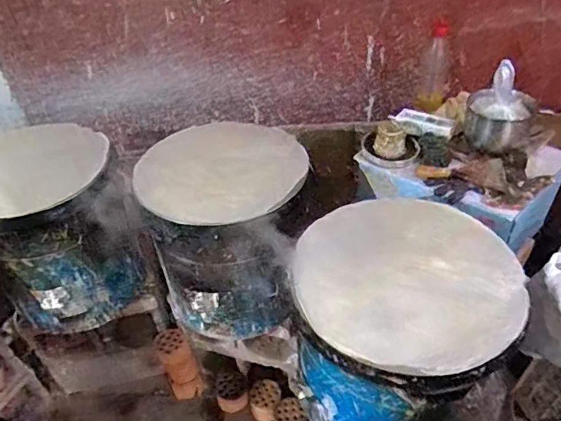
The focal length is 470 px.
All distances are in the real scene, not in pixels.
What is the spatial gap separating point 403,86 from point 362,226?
0.60 meters

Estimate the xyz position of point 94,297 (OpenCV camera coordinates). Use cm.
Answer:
(-44.5, 20.9, 109.0)

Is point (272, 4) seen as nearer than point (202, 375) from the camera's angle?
Yes

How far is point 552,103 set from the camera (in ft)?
4.46

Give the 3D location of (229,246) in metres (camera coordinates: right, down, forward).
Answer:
(-0.098, 0.069, 0.892)

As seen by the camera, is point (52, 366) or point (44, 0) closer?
point (44, 0)

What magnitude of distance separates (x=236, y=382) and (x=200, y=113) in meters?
0.80

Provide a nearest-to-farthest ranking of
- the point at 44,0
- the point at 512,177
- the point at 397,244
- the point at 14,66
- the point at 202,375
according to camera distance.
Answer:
the point at 397,244, the point at 512,177, the point at 44,0, the point at 14,66, the point at 202,375

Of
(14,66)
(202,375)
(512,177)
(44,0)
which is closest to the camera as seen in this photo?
(512,177)

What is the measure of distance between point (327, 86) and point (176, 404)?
41.08 inches

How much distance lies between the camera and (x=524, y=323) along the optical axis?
2.172ft

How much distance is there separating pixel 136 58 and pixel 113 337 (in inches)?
30.15

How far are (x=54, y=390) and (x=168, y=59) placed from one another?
1016 millimetres

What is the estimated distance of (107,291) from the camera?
1.12 m

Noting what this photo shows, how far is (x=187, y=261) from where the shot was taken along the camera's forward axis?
0.93m

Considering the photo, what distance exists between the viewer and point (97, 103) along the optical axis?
1.33 metres

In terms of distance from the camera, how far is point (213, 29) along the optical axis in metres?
1.14

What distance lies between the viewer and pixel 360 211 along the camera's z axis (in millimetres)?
844

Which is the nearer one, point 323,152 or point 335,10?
point 335,10

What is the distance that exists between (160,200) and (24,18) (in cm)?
62.6

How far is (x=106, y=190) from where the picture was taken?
968 millimetres

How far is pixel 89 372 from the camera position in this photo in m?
1.36

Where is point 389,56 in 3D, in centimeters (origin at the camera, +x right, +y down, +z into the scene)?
(27.4, -38.5, 121.9)
